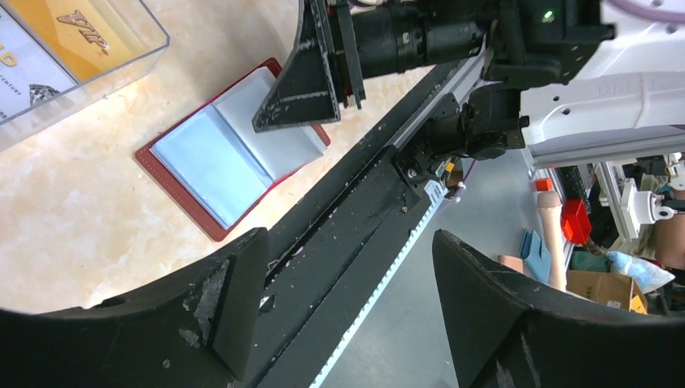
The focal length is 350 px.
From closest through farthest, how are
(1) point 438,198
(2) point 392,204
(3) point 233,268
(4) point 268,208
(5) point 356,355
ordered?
1. (3) point 233,268
2. (4) point 268,208
3. (5) point 356,355
4. (2) point 392,204
5. (1) point 438,198

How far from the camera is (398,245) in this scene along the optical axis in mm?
478

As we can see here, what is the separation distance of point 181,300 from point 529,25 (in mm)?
290

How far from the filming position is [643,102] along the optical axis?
34.8 centimetres

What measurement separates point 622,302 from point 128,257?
10.458 ft

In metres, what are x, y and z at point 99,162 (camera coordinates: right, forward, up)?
(-0.189, 0.274, 0.025)

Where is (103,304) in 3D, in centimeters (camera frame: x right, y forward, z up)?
(-5.2, 7.6, -2.4)

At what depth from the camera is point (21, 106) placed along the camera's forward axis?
0.775 feet

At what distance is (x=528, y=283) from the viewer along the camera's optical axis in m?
0.09

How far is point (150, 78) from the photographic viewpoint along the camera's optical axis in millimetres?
302

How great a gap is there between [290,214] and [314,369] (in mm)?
169

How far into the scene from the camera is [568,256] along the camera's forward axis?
0.81 m

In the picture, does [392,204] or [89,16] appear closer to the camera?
[89,16]

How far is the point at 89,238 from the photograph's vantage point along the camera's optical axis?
26.6 cm

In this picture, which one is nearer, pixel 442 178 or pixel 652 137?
pixel 442 178

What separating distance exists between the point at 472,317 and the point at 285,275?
0.29m

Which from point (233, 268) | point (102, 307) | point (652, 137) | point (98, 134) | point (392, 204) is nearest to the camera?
point (102, 307)

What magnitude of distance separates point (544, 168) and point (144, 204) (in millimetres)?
827

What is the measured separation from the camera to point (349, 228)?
1.406ft

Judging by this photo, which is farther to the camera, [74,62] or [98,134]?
[98,134]

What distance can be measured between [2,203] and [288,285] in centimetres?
23.5

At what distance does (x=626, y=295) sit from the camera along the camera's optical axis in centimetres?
248.1

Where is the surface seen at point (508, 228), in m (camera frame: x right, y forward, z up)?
(0.328, 0.685, -0.069)
